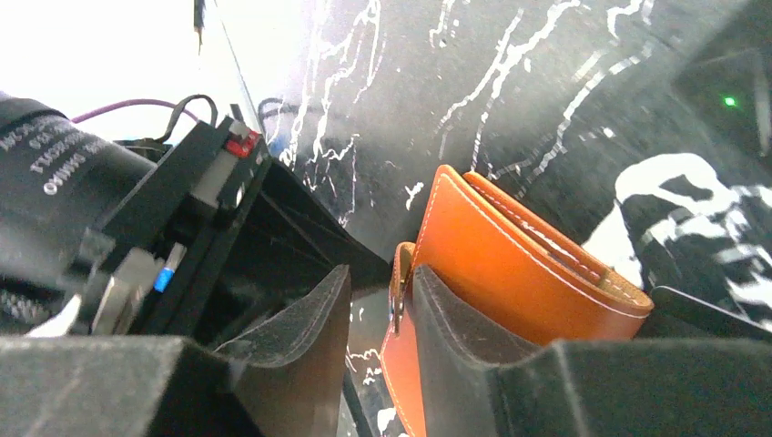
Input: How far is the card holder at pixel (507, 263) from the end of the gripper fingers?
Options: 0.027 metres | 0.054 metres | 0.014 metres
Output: 0.054 metres
